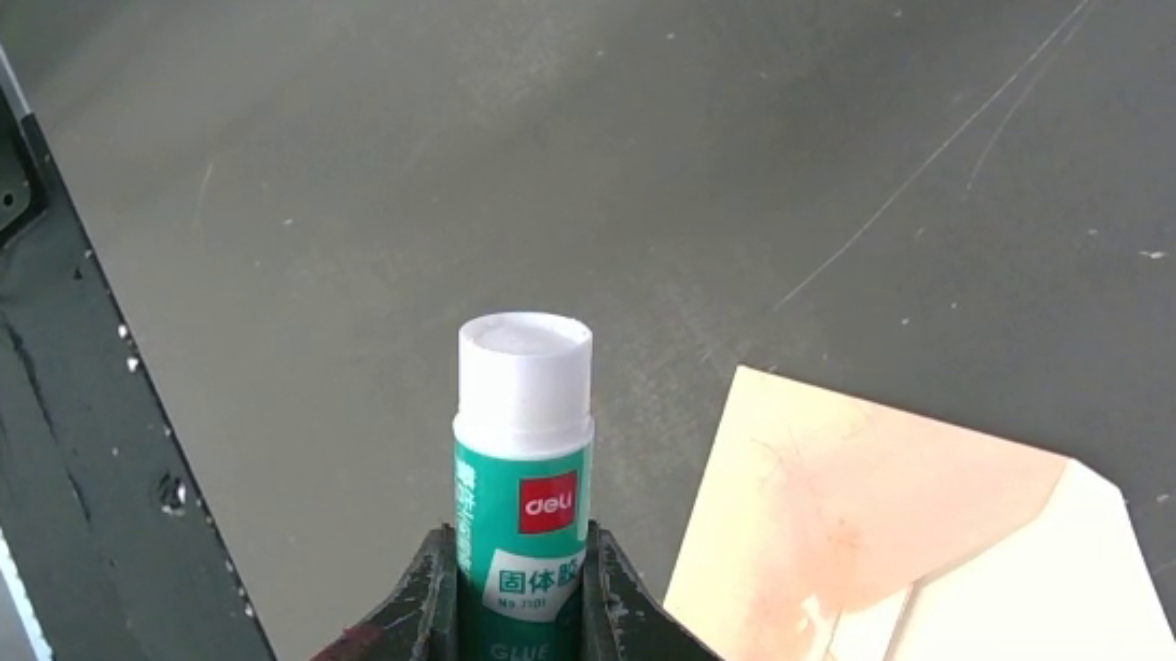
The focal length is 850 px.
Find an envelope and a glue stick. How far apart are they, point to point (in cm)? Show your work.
Envelope: at (903, 571), depth ≈ 29.3 cm
Glue stick: at (524, 427), depth ≈ 10.9 cm
Difference in the image plane ≈ 13.5 cm
Depth difference = 29.3 - 10.9 = 18.4 cm
Straight-line distance = √(difference in the image plane² + depth difference²) = √(13.5² + 18.4²) = 22.8 cm
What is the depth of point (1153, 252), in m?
0.27
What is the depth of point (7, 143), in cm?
41.4
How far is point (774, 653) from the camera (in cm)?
30.7
